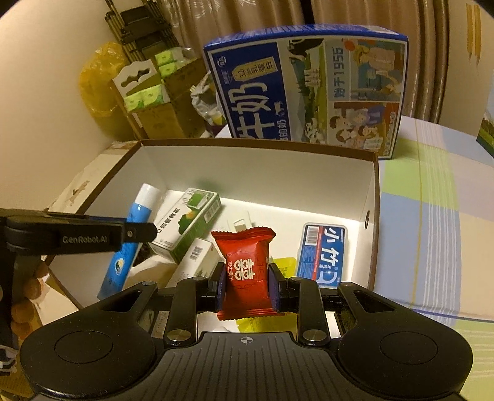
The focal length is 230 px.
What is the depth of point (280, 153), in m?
0.256
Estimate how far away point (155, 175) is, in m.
0.382
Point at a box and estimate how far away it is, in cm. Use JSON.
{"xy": [328, 84], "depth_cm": 26.6}
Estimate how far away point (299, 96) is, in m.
0.287
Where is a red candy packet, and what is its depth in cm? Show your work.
Position in the image: (244, 250)
Edges: (243, 230), (249, 317)
Apparent size = sqrt((249 - 243)**2 + (317 - 230)**2) = 87 px
Actual size ~ 5.3 cm
Depth = focal length * actual size / apparent size = 230 * 5.3 / 87 = 14.0 cm
